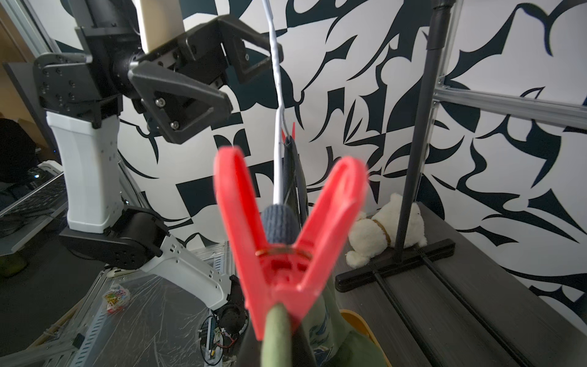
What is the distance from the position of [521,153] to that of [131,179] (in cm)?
107.5

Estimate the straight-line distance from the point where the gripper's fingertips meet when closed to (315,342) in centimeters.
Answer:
2.0

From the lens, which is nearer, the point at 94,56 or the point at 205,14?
the point at 94,56

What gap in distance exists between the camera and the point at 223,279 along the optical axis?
49.6 cm

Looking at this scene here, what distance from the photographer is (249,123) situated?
630 millimetres

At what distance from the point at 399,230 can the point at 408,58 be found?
1.578 ft

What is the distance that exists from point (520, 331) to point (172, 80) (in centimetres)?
80.1

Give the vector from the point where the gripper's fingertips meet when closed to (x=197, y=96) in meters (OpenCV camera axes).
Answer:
(-0.069, -0.117, 0.070)

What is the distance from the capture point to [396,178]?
83.9 cm

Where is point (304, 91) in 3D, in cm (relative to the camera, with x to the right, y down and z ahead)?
(6.7, -26.3, 61.8)

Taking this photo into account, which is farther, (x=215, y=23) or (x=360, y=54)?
(x=360, y=54)

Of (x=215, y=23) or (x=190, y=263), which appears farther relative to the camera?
(x=190, y=263)

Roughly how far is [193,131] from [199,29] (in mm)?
100

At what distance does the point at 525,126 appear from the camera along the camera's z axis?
48.5 cm

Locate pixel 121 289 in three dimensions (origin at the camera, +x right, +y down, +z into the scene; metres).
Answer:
(-0.530, 0.320, 0.677)

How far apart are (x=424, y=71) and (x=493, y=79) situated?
32.5cm

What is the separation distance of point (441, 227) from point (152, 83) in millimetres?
903

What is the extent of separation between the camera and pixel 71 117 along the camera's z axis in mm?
267

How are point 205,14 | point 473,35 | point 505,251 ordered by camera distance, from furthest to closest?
point 505,251
point 473,35
point 205,14

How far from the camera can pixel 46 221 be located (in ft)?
1.68

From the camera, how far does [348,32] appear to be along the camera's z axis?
22.16 inches

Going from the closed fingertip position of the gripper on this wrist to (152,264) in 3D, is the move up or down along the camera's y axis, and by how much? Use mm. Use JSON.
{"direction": "down", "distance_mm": 90}

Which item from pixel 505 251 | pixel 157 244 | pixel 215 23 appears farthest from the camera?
pixel 505 251

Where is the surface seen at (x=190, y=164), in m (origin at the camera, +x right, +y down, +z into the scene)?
(-0.295, -0.063, 0.658)

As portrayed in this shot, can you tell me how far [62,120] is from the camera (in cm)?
26.8

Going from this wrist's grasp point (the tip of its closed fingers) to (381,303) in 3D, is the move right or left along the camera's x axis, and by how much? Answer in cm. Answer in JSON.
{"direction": "right", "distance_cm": 27.0}

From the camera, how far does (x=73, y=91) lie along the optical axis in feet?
0.81
